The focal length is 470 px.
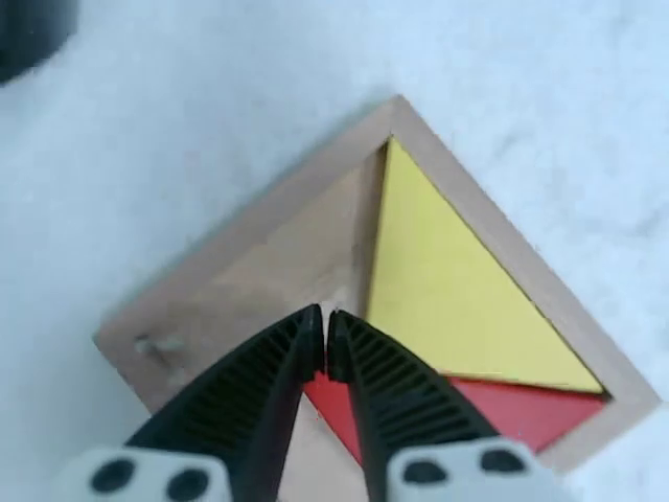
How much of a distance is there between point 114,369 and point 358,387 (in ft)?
0.360

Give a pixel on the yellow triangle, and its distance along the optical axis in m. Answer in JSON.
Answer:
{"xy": [451, 292], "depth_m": 0.156}

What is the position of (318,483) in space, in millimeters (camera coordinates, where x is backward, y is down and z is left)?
(-164, 82, 3)

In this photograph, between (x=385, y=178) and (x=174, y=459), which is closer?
(x=174, y=459)

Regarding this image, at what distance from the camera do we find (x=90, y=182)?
16.8 cm

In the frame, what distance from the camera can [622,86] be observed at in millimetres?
161

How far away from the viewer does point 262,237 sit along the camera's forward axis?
0.528ft

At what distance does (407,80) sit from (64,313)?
0.146 metres

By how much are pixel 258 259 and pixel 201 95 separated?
2.39 inches

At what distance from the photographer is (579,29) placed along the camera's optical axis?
0.530 ft

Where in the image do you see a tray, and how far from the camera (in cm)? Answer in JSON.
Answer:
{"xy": [261, 209], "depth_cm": 16.1}

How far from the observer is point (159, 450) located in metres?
0.082

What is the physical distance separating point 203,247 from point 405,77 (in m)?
0.090

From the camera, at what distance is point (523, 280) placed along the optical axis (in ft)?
0.511

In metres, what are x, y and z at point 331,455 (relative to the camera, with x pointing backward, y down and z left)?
(-0.163, 0.072, -0.001)

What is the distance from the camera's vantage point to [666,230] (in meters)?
0.161

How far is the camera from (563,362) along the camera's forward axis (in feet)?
0.508

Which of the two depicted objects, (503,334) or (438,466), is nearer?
(438,466)
